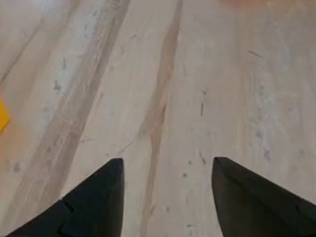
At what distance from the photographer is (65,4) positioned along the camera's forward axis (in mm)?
295

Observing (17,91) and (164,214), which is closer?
(164,214)

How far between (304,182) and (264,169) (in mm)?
20

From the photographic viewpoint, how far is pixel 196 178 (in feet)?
0.572

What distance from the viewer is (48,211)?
0.222ft

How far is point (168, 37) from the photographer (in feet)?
0.842

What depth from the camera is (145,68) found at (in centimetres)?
23.3

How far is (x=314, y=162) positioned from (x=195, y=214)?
0.234 feet

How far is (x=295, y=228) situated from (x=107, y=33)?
22.9 cm

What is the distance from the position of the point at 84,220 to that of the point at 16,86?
18.6cm

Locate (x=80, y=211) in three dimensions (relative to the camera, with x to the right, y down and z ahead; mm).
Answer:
(-16, 19, 68)

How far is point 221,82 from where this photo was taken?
222 mm

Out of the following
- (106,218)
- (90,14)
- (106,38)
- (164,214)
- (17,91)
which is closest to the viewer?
(106,218)

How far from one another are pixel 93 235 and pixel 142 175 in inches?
4.46

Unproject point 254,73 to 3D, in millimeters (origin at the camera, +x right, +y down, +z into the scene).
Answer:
(65, -30, 227)

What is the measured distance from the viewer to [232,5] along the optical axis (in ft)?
0.930

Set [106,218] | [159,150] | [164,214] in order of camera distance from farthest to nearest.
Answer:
[159,150] > [164,214] > [106,218]

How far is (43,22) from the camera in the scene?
27.6cm

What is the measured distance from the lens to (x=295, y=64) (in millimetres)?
232

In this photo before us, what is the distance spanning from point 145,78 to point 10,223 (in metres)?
0.123

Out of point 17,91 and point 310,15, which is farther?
point 310,15

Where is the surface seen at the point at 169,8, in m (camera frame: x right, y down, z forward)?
(0.010, -0.094, 0.283)

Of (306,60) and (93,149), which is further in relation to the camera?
(306,60)
